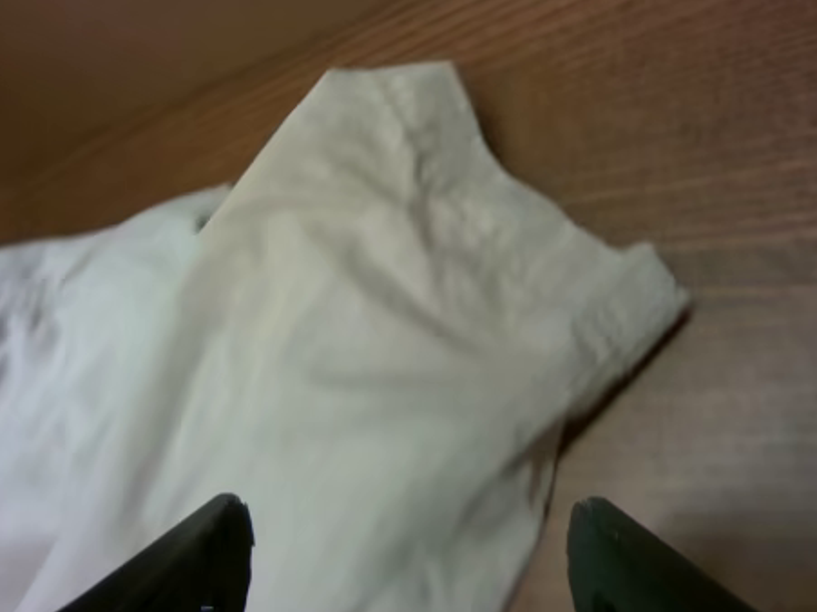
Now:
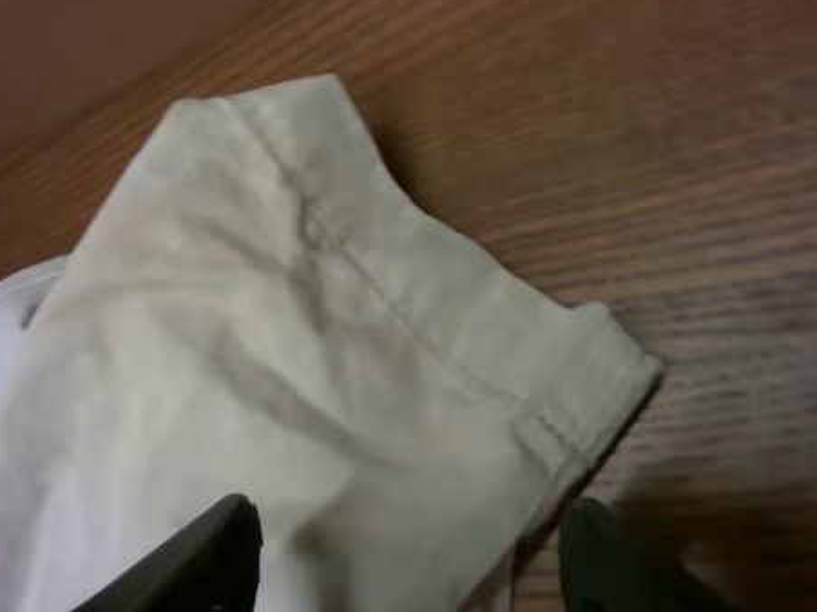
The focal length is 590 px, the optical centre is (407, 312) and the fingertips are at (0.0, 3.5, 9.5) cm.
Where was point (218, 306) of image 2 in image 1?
[351, 224]
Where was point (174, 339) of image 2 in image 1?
[316, 244]
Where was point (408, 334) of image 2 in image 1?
[493, 262]
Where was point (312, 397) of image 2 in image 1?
[418, 296]
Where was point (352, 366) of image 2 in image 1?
[450, 278]
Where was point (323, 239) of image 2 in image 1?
[433, 185]
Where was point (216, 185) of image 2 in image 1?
[354, 134]
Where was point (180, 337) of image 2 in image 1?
[320, 243]
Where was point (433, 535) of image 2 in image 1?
[503, 398]
